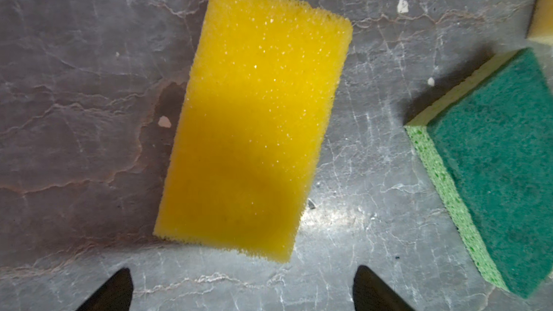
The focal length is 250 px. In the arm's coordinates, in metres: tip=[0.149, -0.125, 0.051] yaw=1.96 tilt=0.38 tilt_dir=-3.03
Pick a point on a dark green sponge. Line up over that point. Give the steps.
Dark green sponge: at (494, 142)
Where the gripper would land: (234, 248)
Offset right in the picture ~ 0.136 m
Offset up in the picture ~ 0.046 m
Picture right, in the arm's axes = (cos(yaw), sin(yaw)) = (cos(1.96), sin(1.96)) = (-0.379, 0.925)
Picture up, in the arm's axes = (-sin(yaw), cos(yaw)) = (-0.925, -0.379)
Move = offset right * picture right + offset up * picture up = 0.136 * (-0.379, 0.925) + 0.046 * (-0.925, -0.379) = (-0.094, 0.108) m
New position = tip + move = (0.149, -0.125) + (-0.094, 0.108) = (0.055, -0.017) m
Distance to move = sqrt((-0.094)**2 + 0.108**2) = 0.143 m
Already lined up (within 0.02 m)? 0.143 >= 0.02, so no
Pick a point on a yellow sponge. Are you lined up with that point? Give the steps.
Yellow sponge: at (273, 45)
Where the gripper would land: (234, 248)
Offset right in the picture ~ 0.018 m
Offset up in the picture ~ 0.088 m
Picture right, in the arm's axes = (cos(yaw), sin(yaw)) = (cos(1.96), sin(1.96)) = (-0.379, 0.925)
Picture up, in the arm's axes = (-sin(yaw), cos(yaw)) = (-0.925, -0.379)
Move = offset right * picture right + offset up * picture up = 0.018 * (-0.379, 0.925) + 0.088 * (-0.925, -0.379) = (-0.088, -0.017) m
New position = tip + move = (0.149, -0.125) + (-0.088, -0.017) = (0.061, -0.142) m
Distance to move = sqrt((-0.088)**2 + (-0.017)**2) = 0.090 m
Lined up (within 0.02 m)? 0.090 >= 0.02, so no
